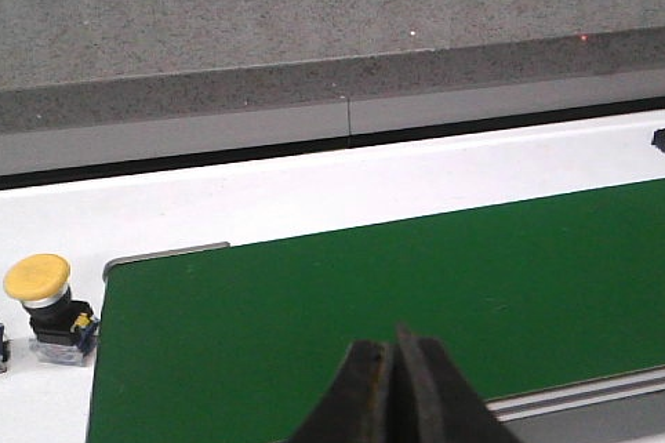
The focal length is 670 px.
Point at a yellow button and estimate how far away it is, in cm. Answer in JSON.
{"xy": [37, 276], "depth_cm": 41.8}
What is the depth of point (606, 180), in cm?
59.6
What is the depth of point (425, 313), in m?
0.40
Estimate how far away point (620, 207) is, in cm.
46.4
